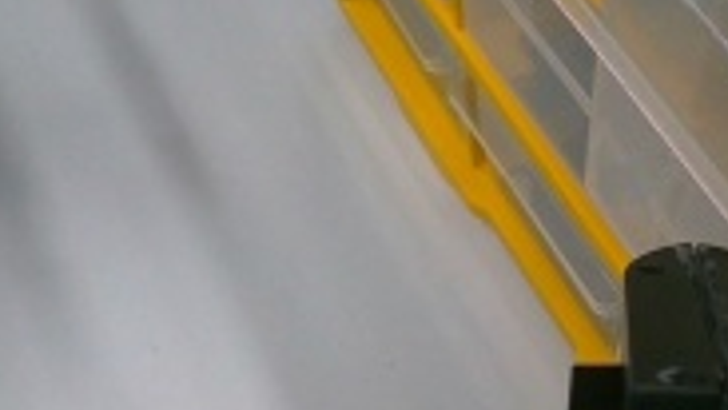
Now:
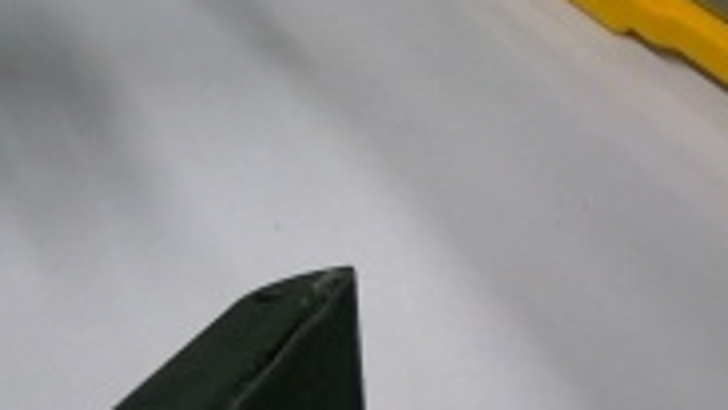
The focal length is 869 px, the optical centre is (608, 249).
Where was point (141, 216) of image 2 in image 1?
[50, 318]
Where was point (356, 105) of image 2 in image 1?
[230, 226]
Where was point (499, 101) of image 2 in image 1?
[345, 243]
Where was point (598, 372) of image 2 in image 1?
out of view
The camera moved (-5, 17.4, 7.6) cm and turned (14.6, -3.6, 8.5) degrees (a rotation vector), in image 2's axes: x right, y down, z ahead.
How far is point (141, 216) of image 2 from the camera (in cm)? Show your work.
Match in image 1: (50, 318)
Lens distortion: small
Without the rotation = (50, 318) rotated by (-14.6, 3.6, -8.5) degrees = (124, 625)
Disparity in y = 625 - 216 = 409 px
Pixels from centre = 625 - 249 = 376 px
Depth = (focal length × move down - pixels from centre × move ahead) / disparity = (869 × 17.4 - 376 × 7.6) / 409 = (15120.6 - 2857.6) / 409 = 12263 / 409 = 30.0 cm
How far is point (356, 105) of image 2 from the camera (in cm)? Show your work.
Match in image 1: (230, 226)
Lens distortion: small
Without the rotation = (230, 226) rotated by (-14.6, 3.6, -8.5) degrees = (299, 501)
Disparity in y = 501 - 105 = 396 px
Pixels from centre = 501 - 249 = 252 px
Depth = (focal length × move down - pixels from centre × move ahead) / disparity = (869 × 17.4 - 252 × 7.6) / 396 = (15120.6 - 1915.2) / 396 = 13205.4 / 396 = 33.3 cm
